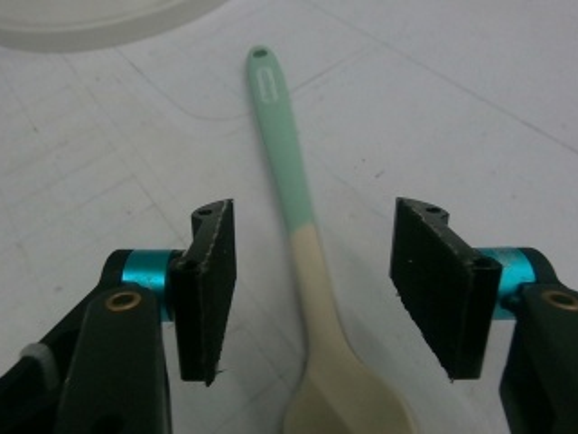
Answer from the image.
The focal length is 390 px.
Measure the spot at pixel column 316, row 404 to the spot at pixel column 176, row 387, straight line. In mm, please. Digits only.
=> 39
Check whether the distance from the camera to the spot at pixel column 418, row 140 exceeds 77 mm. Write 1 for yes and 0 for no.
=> 1
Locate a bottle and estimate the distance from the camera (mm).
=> Not found.
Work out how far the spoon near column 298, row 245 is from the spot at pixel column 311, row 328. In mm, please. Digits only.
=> 28
